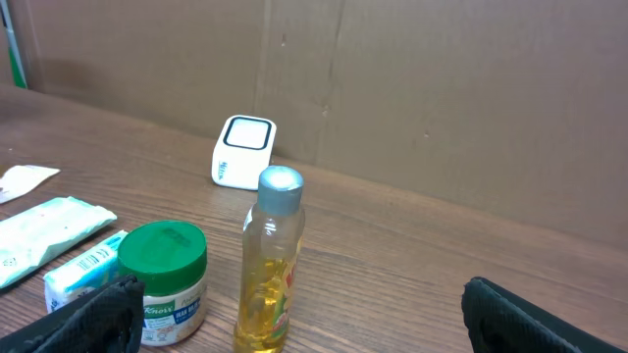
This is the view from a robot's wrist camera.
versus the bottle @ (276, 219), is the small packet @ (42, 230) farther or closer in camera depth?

farther

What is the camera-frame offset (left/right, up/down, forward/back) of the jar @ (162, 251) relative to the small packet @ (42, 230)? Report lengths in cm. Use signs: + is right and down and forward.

(16, 0, -8)

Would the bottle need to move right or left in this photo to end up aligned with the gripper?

right

